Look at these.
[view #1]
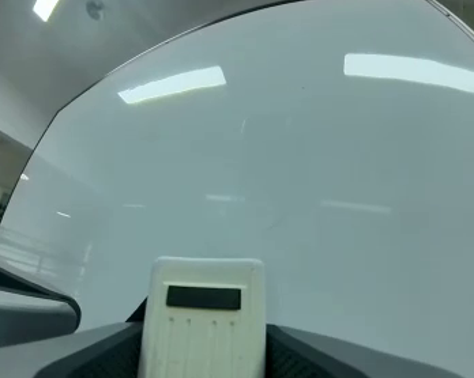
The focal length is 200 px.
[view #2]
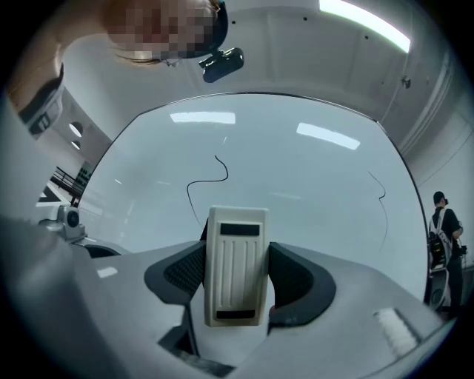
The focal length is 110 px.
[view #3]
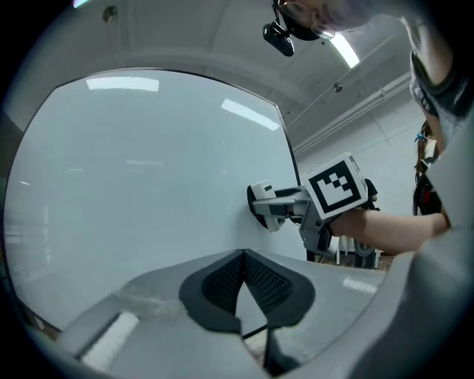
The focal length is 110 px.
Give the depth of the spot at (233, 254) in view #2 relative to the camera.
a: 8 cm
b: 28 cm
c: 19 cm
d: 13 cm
a
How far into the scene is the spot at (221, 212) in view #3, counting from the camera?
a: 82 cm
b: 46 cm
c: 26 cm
c
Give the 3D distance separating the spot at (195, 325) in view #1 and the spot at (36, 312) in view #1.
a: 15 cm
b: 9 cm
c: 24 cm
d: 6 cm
b
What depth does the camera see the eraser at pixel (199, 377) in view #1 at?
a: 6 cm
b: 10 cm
a
